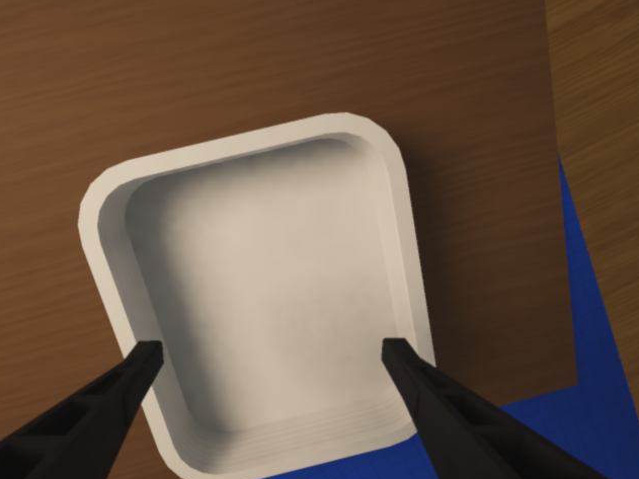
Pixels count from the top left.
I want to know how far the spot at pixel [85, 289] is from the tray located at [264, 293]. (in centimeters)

9.5 centimeters

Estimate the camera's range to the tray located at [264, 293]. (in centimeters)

18.2 centimeters

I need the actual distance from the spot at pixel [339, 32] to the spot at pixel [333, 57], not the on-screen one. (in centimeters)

1.1 centimeters

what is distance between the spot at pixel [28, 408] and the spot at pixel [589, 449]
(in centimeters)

35.1 centimeters

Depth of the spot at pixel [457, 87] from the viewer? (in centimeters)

17.9 centimeters

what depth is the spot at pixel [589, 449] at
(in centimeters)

24.3 centimeters

